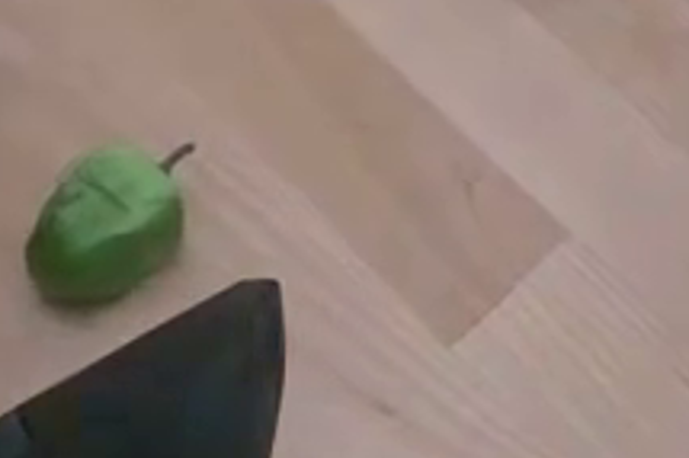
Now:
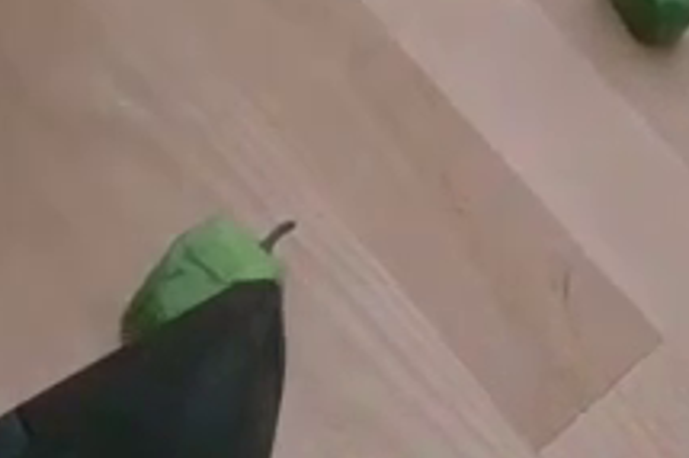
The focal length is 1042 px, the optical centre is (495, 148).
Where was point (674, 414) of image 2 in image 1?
[584, 301]
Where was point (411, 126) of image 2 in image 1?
[308, 47]
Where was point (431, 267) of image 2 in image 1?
[334, 180]
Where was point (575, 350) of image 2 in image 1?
[482, 248]
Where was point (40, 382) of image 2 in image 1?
out of view
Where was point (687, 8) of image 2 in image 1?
out of view
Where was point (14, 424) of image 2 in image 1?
on the gripper
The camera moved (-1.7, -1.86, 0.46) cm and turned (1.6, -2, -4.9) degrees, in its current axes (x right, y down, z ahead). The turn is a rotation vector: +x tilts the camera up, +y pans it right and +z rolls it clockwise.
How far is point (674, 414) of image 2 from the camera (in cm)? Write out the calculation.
In image 1: (584, 301)
Lens distortion: small
With the camera's turn undone = (584, 301) rotated by (-1.6, 2, 4.9) degrees = (606, 340)
Disparity in y = 340 - 414 = -74 px
Pixels from centre = 340 - 148 = 192 px
Depth = (focal length * move down - pixels from centre * move ahead) / disparity = (1042 * (-1.86) - 192 * 0.46) / (-74) = (-1938.12 - 88.32) / (-74) = -2026.44 / (-74) = 27.4 cm
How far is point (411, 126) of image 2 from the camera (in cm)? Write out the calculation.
In image 1: (308, 47)
Lens distortion: small
With the camera's turn undone = (308, 47) rotated by (-1.6, 2, 4.9) degrees = (354, 63)
Disparity in y = 63 - 126 = -63 px
Pixels from centre = 63 - 148 = -85 px
Depth = (focal length * move down - pixels from centre * move ahead) / disparity = (1042 * (-1.86) - (-85) * 0.46) / (-63) = (-1938.12 - (-39.1)) / (-63) = -1899.02 / (-63) = 30.1 cm
